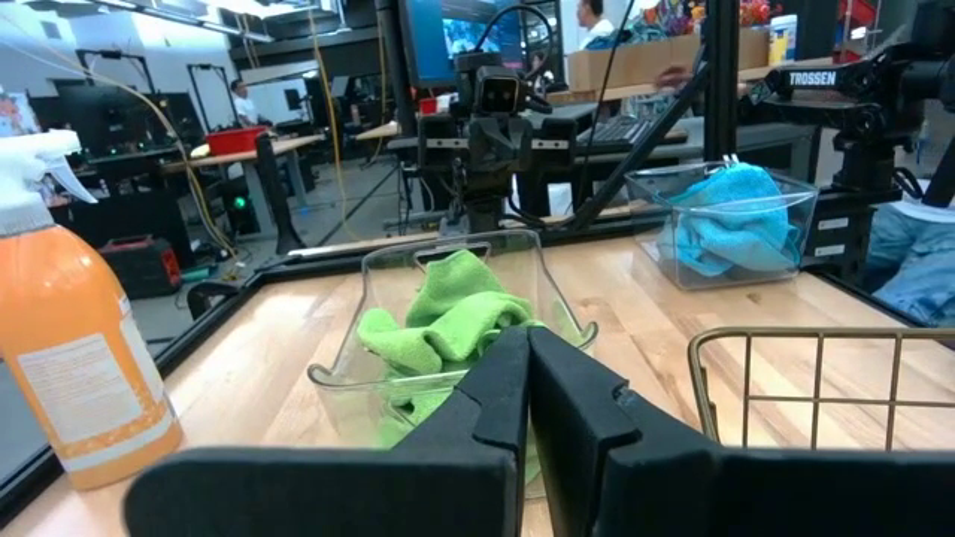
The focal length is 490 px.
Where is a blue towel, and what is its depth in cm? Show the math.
Pixel: (731, 236)
Edges: (722, 170), (731, 267)
Apparent span = √((731 − 722)² + (267 − 170)²) = 97 px
Actual span ≈ 11.1 cm
Depth = focal length × actual span / apparent span = 490 × 11.1 / 97 = 56.1 cm
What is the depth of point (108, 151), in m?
3.882
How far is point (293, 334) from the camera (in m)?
0.596
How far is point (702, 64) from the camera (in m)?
0.688
